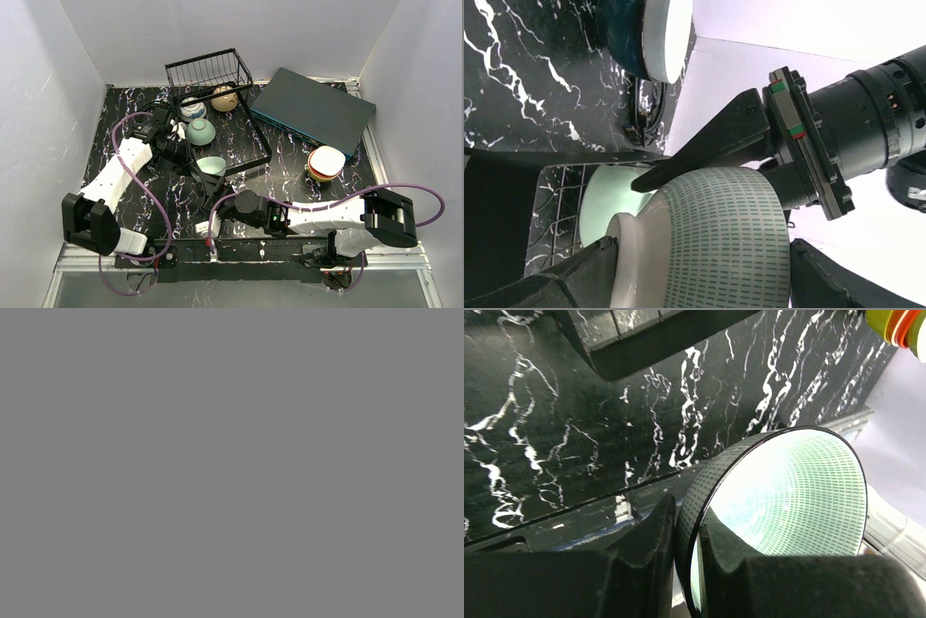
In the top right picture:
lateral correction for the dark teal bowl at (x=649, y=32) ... left
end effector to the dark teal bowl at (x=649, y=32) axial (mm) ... 276
